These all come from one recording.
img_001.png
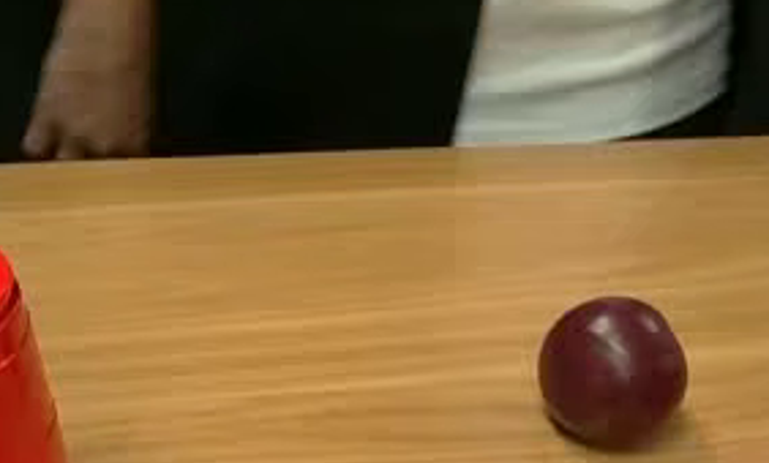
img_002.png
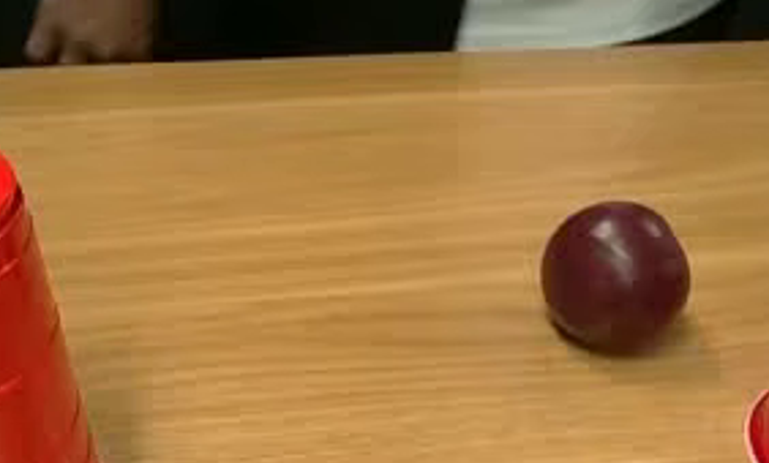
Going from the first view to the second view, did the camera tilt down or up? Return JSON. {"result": "down"}
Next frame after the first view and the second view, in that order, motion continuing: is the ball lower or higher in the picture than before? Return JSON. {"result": "higher"}
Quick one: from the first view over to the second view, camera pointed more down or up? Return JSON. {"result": "down"}
